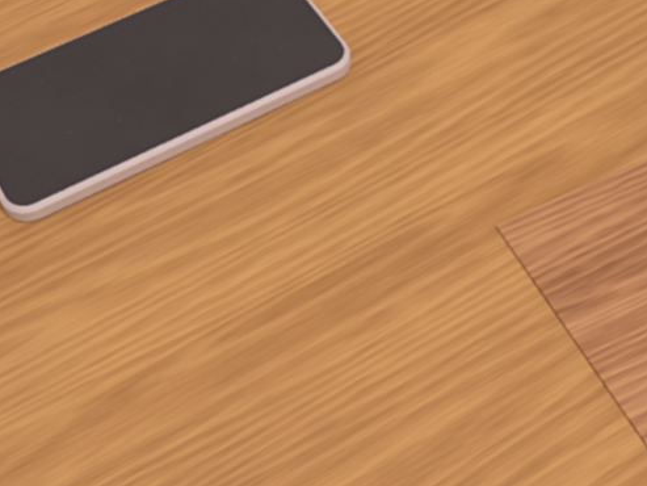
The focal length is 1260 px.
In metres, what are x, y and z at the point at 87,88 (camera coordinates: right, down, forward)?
(-0.091, -0.059, 0.494)

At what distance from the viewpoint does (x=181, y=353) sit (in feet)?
1.43

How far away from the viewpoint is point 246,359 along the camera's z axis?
432 mm

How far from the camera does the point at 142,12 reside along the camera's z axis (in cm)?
51.6

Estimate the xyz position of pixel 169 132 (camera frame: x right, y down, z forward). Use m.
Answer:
(-0.057, -0.041, 0.480)

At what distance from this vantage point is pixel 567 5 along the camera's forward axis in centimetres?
51.7

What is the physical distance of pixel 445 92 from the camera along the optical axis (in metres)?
0.49

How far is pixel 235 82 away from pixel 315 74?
31 millimetres

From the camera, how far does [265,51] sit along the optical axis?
50.0cm

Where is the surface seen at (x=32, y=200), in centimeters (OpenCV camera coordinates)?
(-10.5, -1.5, 46.5)

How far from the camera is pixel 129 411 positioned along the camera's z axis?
423 millimetres

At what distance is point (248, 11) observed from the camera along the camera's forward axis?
513mm

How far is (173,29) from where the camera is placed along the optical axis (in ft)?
1.67
